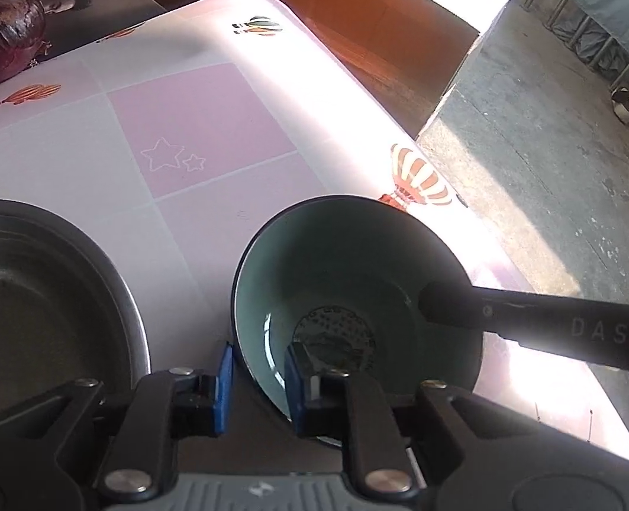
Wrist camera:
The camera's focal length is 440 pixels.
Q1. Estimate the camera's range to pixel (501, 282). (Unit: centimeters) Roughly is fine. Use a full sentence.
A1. The camera sees pixel (501, 282) at a depth of 29 cm.

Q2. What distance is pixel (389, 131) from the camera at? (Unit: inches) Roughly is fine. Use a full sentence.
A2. Along the camera's viewing axis, pixel (389, 131) is 13 in out.

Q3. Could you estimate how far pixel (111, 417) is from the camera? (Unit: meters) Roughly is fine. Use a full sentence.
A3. From where the picture was taken, pixel (111, 417) is about 0.08 m away.

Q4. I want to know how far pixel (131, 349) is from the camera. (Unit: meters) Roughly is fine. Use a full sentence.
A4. Pixel (131, 349) sits 0.16 m from the camera.

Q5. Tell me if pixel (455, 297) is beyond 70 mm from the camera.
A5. yes

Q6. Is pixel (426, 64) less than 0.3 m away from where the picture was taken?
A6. no

